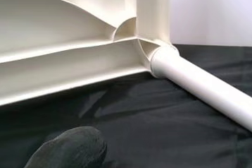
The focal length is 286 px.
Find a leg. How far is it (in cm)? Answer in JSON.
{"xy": [217, 95], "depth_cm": 34.0}
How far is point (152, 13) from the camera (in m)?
0.39
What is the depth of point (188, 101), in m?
0.37
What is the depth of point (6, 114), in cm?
35.3
